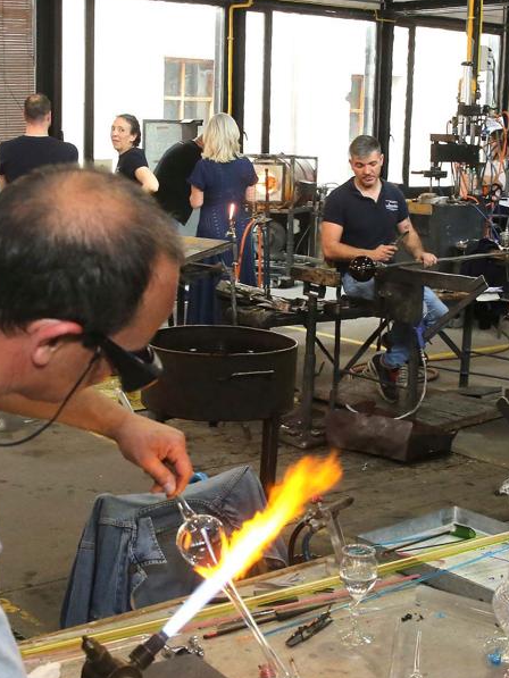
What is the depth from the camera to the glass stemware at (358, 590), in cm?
224.8
